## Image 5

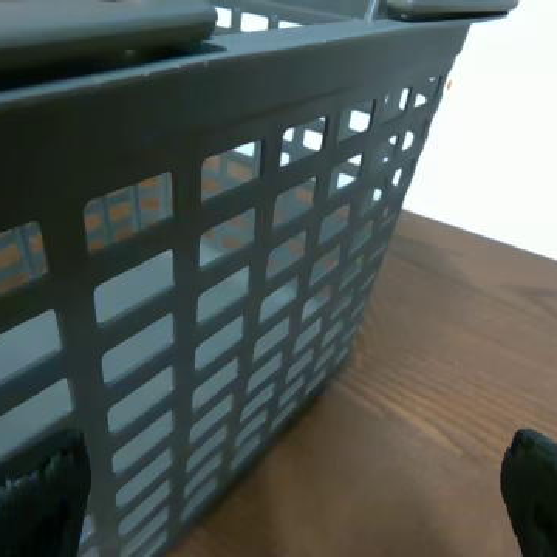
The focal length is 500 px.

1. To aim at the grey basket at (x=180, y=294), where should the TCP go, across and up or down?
Centering the claw on the grey basket at (x=180, y=294) means moving it 3.3 cm left and 0.2 cm up.
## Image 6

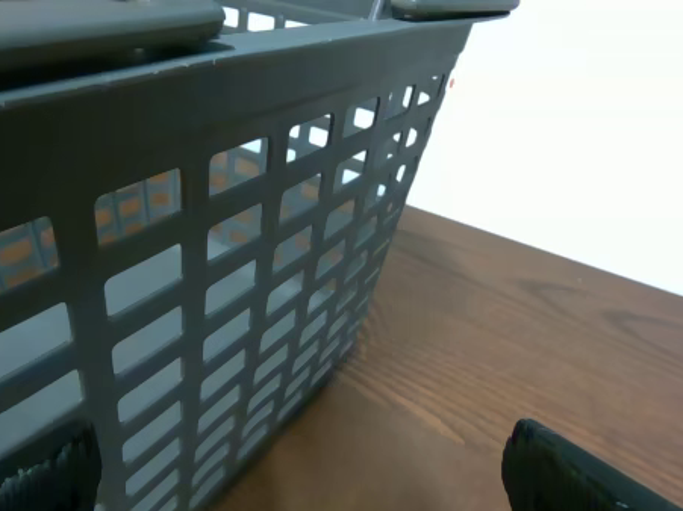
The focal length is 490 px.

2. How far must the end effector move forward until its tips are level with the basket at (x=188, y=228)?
The approach depth from the fingertips to the basket at (x=188, y=228) is about 5.6 cm.
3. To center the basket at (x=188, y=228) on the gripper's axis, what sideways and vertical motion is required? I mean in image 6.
To line the gripper up with the basket at (x=188, y=228), it should move 3.0 cm left and 2.3 cm up.
